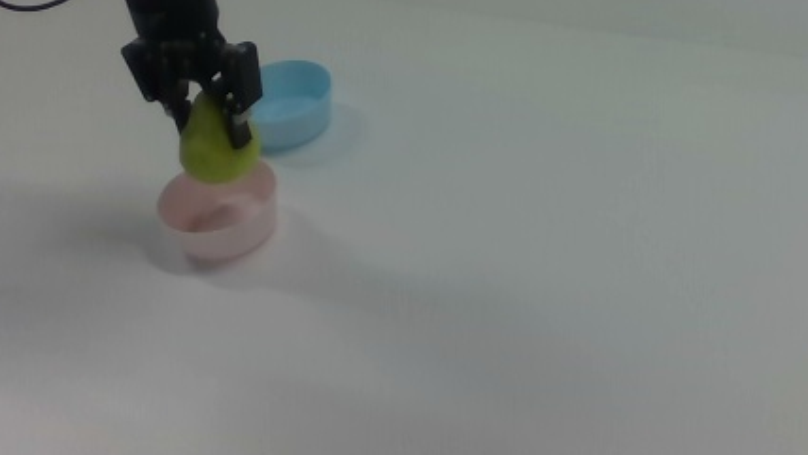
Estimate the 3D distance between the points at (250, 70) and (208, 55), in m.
0.04
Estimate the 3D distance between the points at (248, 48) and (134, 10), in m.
0.10
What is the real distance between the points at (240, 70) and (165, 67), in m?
0.08
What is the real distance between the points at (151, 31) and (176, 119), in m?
0.12
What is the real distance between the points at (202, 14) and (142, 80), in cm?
11.7
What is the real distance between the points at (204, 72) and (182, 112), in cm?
7.7
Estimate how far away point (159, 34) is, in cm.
100.3
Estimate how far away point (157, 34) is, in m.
1.00
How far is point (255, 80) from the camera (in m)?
1.04
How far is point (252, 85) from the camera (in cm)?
104.6
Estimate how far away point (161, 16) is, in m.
0.99
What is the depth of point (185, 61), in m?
1.03
